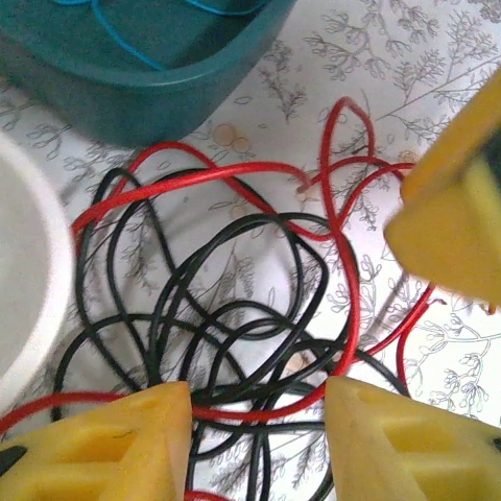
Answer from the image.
<question>how far sideways is the dark teal plastic tray at (53,49) from the tool tip</question>
<answer>Left: 62 mm</answer>
<question>How far does the hand have to reach forward to get level with the dark teal plastic tray at (53,49)?</question>
<answer>68 mm</answer>
<question>Tell me whether the dark teal plastic tray at (53,49) is above or below the gripper axis in the wrist view, and how far.</question>
<answer>Up: 74 mm</answer>
